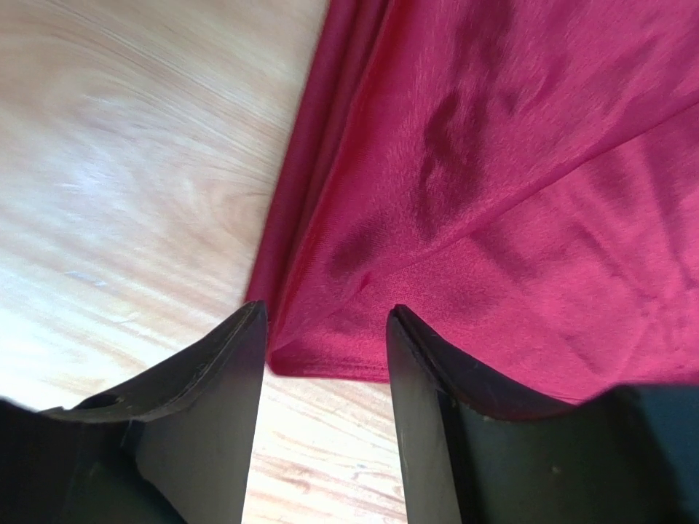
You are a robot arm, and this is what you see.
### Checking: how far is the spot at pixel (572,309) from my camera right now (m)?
Around 0.204 m.

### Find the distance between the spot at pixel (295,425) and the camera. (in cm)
Around 20.8 cm.

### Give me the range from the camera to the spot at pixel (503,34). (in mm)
Around 153 mm.

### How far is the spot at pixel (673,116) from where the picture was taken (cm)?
Around 17.5 cm.

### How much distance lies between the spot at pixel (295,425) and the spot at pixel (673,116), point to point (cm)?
Around 19.2 cm.

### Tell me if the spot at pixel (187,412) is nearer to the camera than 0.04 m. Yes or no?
No.

